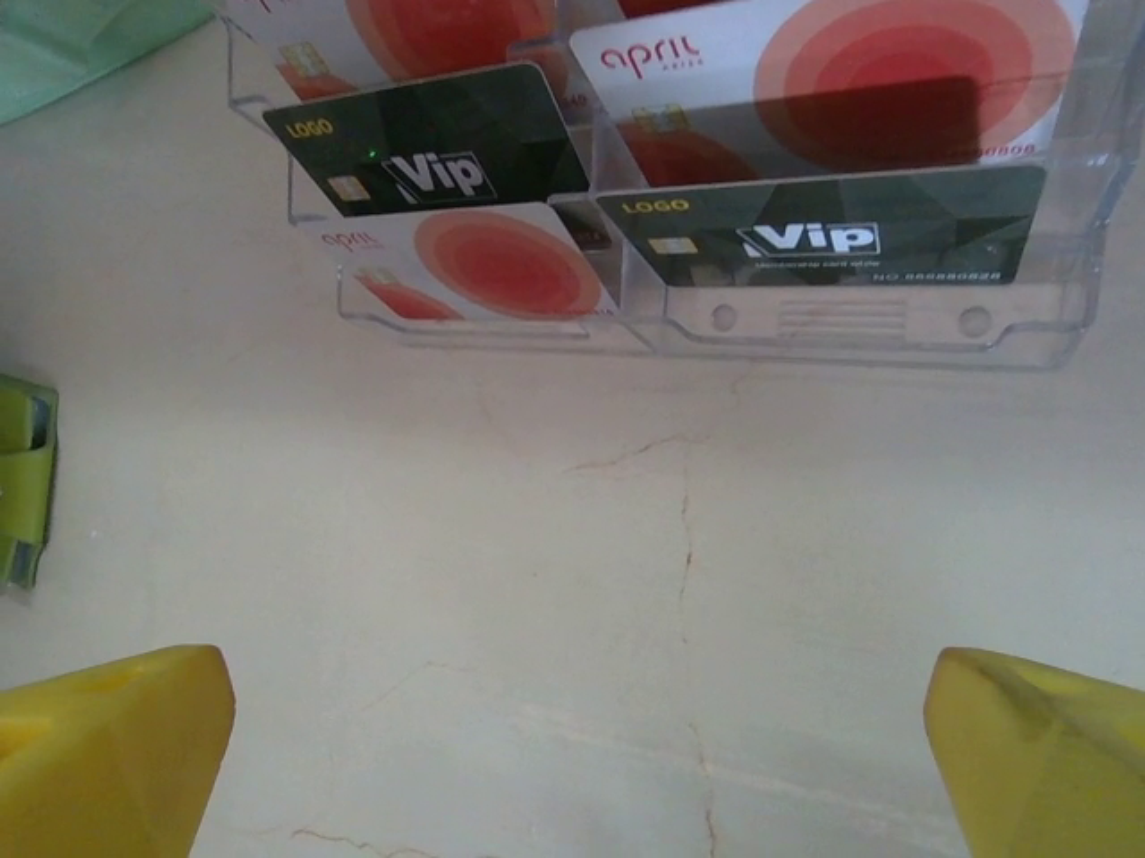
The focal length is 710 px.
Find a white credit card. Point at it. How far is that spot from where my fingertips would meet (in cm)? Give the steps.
Where the fingertips would meet: at (579, 680), depth ~ 9.4 cm
White credit card: at (741, 90), depth ~ 14.0 cm
Forward = object depth - fingertip depth = 14.0 - 9.4 = 4.6 cm
Right of the fingertips ~ 3.3 cm
Down from the fingertips ~ -10.1 cm
Straight-line distance = sqrt(forward**2 + right**2 + down**2) = sqrt(4.6**2 + 3.3**2 + (-10.1)**2) = 11.6 cm
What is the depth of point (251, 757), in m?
0.28
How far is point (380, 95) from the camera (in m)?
0.17
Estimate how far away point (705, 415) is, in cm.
19.9
